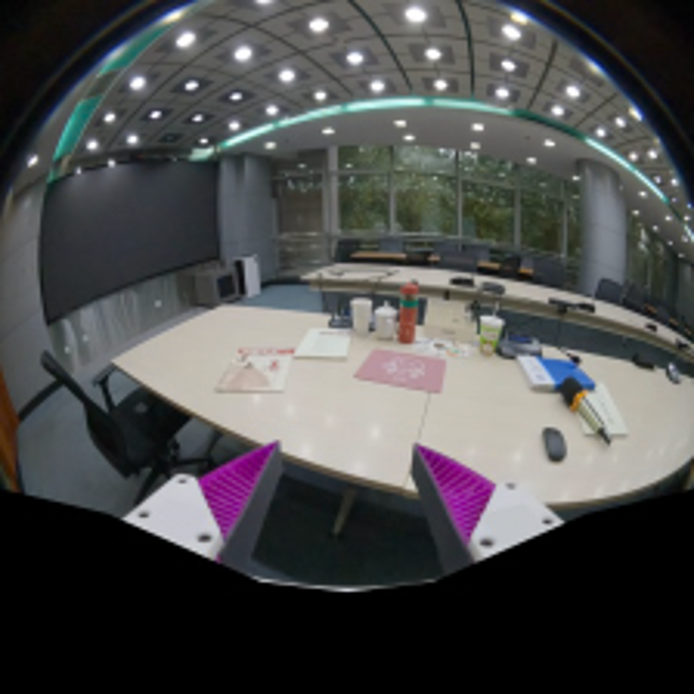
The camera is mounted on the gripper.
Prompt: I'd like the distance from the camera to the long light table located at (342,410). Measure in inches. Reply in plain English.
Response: Looking through the camera, the long light table located at (342,410) is about 26.1in away.

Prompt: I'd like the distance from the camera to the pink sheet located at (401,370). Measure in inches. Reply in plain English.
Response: Looking through the camera, the pink sheet located at (401,370) is about 32.9in away.

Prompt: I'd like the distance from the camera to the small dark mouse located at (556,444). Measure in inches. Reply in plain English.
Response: Looking through the camera, the small dark mouse located at (556,444) is about 17.5in away.

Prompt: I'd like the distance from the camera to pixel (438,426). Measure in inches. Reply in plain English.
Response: Looking through the camera, pixel (438,426) is about 23.3in away.

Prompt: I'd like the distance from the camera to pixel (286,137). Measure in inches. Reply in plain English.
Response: Looking through the camera, pixel (286,137) is about 141.6in away.

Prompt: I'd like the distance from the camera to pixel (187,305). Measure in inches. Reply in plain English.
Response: Looking through the camera, pixel (187,305) is about 165.7in away.

